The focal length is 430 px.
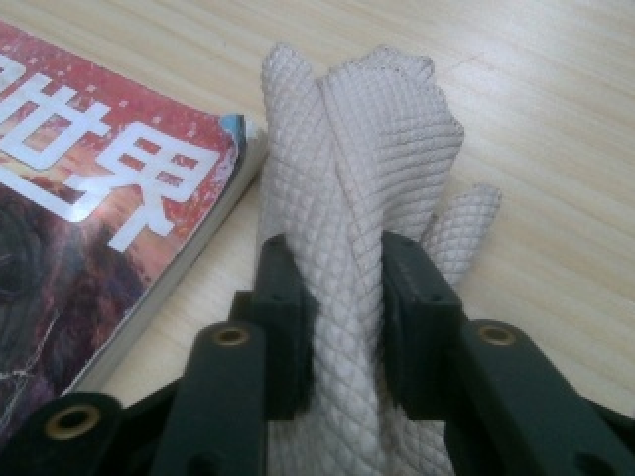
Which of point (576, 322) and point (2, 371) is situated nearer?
point (2, 371)

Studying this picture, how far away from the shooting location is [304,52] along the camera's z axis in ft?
0.566

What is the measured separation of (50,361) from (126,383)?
0.019 m

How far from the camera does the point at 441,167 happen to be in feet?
0.383

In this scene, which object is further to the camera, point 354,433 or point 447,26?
point 447,26

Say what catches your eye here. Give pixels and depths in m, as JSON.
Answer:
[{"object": "white waffle-textured cloth", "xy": [374, 127], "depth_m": 0.103}]

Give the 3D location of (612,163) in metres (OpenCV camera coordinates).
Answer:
(0.102, -0.026, 0.153)

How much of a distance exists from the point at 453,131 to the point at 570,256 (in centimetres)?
5.5

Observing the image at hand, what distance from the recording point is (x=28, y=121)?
138 millimetres

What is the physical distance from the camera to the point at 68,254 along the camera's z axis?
4.55 inches

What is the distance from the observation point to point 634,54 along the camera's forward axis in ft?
0.596

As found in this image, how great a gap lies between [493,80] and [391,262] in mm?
120

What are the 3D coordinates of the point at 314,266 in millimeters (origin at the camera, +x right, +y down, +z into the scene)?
(-1, 6, 83)

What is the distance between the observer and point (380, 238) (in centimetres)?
9.1

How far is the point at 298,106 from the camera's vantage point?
0.320 feet

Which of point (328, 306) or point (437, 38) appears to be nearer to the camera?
point (328, 306)

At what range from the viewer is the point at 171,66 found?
0.165 m
